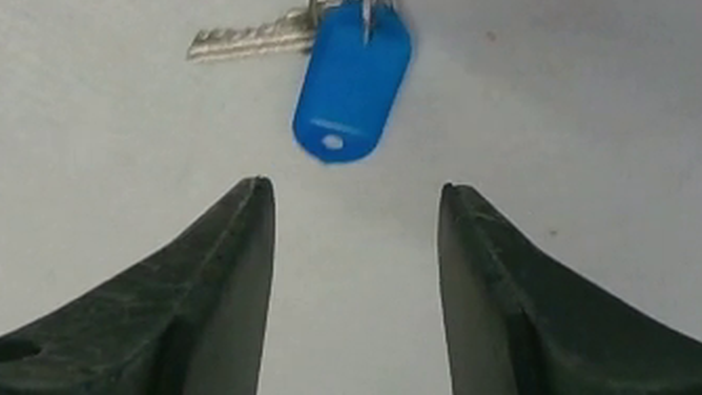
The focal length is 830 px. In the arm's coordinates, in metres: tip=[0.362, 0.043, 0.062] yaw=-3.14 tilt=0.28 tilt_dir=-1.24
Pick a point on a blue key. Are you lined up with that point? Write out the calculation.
Blue key: pixel (356, 74)
Going straight down, the gripper lands at: (378, 52)
Error right in the picture ≈ -0.005 m
Error up in the picture ≈ -0.007 m
Picture right, in the arm's axes = (cos(yaw), sin(yaw)) = (cos(-3.14), sin(-3.14)) = (-1.000, -0.002)
Picture up, in the arm's axes = (-sin(yaw), cos(yaw)) = (0.002, -1.000)
Move = error right · picture right + error up · picture up = -0.005 · (-1.000, -0.002) + (-0.007) · (0.002, -1.000) = (0.005, 0.007) m
Target = tip + move = (0.362, 0.043) + (0.005, 0.007) = (0.367, 0.050) m
Length of the move = √(0.005² + 0.007²) = 0.009 m
Lined up (within 0.02 m)? 0.009 < 0.02, so yes
